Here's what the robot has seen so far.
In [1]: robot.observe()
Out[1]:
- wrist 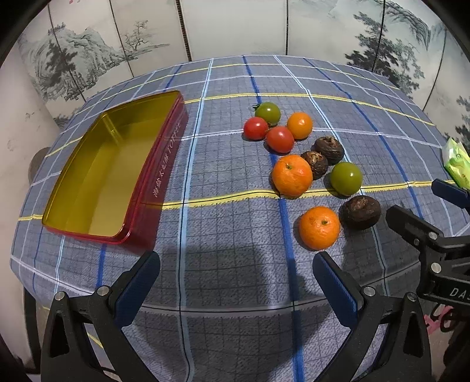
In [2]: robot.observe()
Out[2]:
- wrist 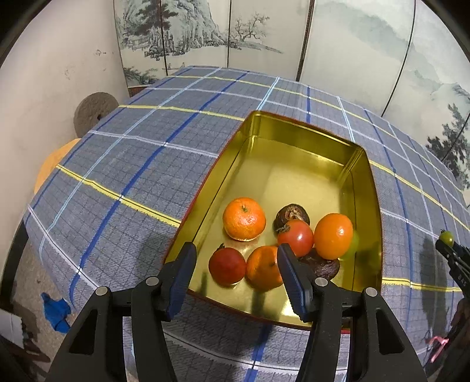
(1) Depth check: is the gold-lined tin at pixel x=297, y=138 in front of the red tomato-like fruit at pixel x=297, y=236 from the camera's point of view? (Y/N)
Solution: N
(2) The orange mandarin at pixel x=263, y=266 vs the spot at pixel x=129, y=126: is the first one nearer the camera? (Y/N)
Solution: Y
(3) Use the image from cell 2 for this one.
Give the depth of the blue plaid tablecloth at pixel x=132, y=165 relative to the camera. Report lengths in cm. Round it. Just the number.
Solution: 23
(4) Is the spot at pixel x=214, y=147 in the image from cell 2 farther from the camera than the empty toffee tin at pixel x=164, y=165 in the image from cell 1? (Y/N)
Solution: Y
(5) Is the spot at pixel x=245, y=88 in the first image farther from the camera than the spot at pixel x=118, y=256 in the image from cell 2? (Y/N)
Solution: Y
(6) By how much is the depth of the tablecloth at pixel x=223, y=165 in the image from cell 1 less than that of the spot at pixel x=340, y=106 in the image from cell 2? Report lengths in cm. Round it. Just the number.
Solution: 19
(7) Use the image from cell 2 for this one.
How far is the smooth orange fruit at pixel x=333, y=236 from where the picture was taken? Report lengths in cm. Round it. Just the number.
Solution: 12
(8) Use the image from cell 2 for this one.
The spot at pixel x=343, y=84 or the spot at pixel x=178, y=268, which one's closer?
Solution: spot at pixel x=178, y=268
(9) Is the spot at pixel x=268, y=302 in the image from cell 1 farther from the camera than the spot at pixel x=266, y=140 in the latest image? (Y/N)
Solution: N
